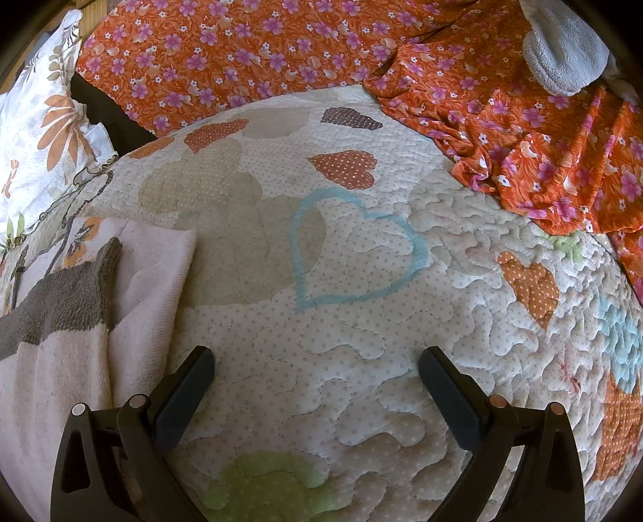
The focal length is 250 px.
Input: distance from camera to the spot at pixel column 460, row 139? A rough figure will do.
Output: About 8 inches
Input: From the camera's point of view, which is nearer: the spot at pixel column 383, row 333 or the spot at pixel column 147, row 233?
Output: The spot at pixel column 383, row 333
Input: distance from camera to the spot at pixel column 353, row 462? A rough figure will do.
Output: About 3 inches
